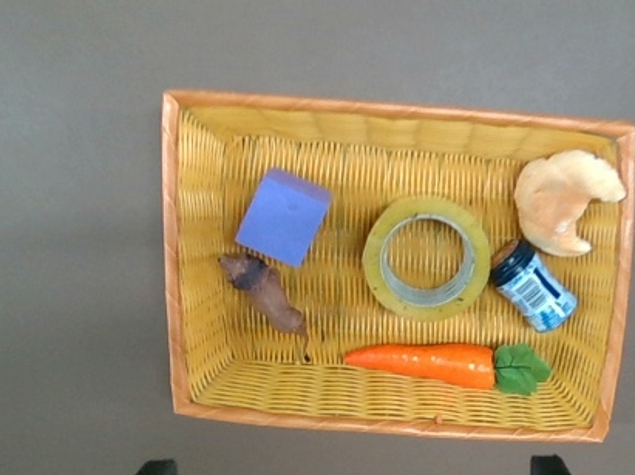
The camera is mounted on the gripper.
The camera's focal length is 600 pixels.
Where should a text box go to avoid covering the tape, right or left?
Left.
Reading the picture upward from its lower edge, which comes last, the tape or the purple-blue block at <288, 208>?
The purple-blue block.
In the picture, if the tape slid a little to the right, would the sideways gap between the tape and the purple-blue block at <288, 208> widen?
Yes.
